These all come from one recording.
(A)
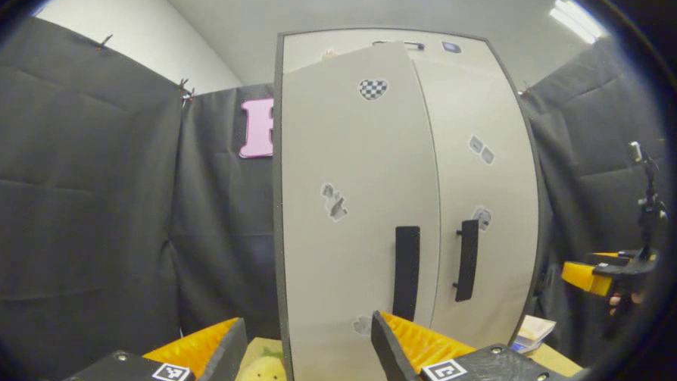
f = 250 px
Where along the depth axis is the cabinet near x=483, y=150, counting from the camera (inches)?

14.6 inches

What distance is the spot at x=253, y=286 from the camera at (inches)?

37.0 inches

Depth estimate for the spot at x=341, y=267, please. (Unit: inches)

14.7 inches

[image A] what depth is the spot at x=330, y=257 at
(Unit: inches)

14.9 inches

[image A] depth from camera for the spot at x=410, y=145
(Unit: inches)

14.2 inches

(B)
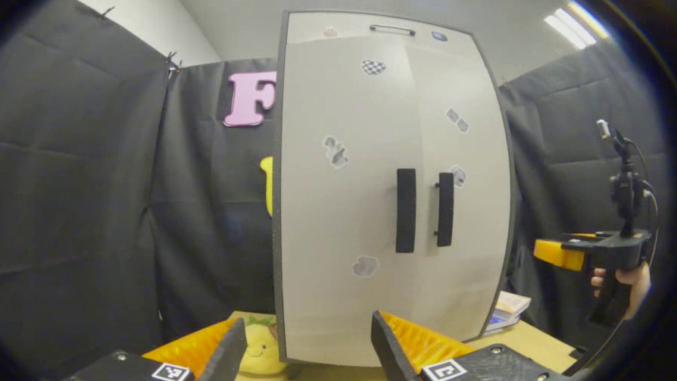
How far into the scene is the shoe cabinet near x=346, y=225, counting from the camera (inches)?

17.0 inches

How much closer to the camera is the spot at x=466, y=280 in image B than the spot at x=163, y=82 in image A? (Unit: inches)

17.4 inches

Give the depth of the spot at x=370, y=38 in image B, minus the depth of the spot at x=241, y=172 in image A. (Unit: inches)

-21.9 inches

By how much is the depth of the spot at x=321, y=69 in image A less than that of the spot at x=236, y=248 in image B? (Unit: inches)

21.3 inches

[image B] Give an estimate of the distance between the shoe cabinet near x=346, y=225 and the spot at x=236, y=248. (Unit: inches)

29.0 inches

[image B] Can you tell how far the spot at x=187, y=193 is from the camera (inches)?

36.1 inches

